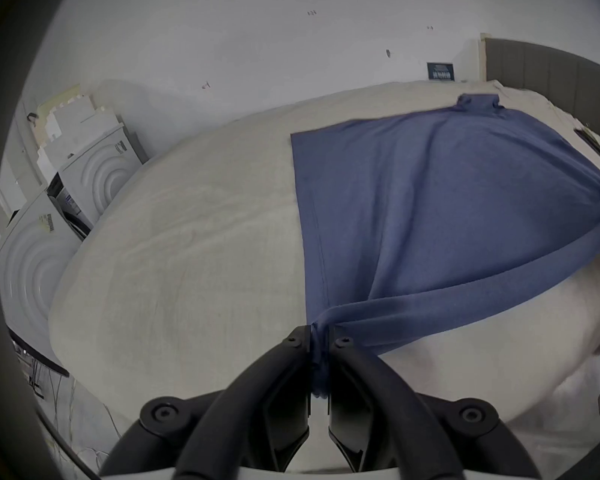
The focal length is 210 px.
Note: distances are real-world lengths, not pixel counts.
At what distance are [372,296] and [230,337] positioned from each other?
12.3 centimetres

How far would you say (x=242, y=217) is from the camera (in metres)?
0.28

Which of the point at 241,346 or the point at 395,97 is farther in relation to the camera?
the point at 395,97

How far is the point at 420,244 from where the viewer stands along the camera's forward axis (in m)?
0.17

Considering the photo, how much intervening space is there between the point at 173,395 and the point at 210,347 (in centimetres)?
6.4

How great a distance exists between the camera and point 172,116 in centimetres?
101.2

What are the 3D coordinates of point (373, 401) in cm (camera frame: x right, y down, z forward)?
(2.2, 5.1, 5.2)

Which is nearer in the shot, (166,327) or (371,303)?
(371,303)

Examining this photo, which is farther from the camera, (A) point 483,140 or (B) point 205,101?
(B) point 205,101

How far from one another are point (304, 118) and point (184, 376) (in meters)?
0.64

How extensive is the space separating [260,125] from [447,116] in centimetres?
56.1

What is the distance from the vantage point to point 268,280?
0.20 m

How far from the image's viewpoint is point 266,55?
2.620 ft

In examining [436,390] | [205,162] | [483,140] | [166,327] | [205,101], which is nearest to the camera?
[436,390]

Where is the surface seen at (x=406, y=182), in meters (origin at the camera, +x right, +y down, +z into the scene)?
(0.118, -0.065, 0.213)

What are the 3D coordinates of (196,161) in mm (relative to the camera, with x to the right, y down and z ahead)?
(-320, -236, 573)

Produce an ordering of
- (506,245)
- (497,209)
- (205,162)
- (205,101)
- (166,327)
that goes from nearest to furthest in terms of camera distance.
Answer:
(506,245) < (497,209) < (166,327) < (205,162) < (205,101)

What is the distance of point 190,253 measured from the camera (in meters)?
0.27

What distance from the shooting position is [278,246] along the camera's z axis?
22.6 cm

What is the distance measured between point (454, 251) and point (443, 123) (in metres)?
0.30

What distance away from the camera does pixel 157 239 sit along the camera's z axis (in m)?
0.32

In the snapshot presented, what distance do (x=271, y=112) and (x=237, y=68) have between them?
1.239 feet

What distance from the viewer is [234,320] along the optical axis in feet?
0.58
